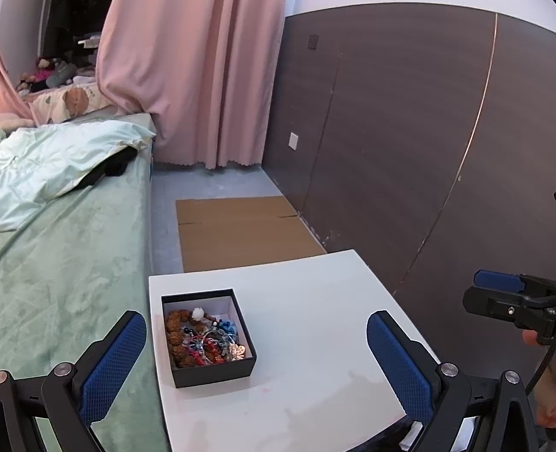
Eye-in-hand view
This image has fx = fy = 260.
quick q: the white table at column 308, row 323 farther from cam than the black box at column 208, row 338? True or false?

true

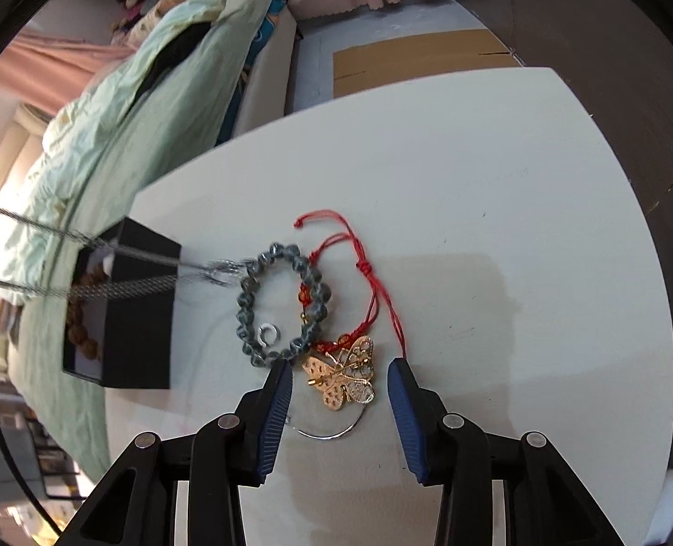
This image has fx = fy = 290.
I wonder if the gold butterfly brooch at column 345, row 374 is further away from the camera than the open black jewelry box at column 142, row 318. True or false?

false

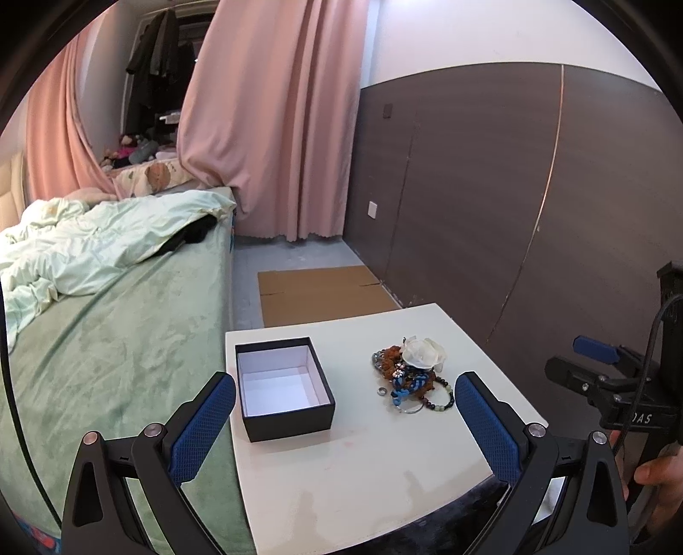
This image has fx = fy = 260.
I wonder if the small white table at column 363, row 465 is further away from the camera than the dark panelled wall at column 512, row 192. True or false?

false

